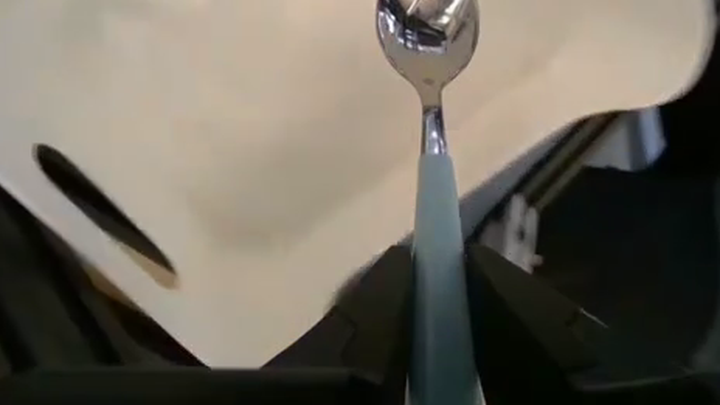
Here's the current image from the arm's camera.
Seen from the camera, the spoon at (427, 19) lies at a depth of 12.6 cm.
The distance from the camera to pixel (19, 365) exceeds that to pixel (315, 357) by 9.5 cm.
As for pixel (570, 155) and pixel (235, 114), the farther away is pixel (570, 155).
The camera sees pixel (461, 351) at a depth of 8.6 cm.
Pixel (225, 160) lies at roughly 19.6 cm from the camera.
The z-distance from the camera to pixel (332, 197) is 21.4 cm.
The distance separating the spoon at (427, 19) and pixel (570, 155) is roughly 17.8 cm.
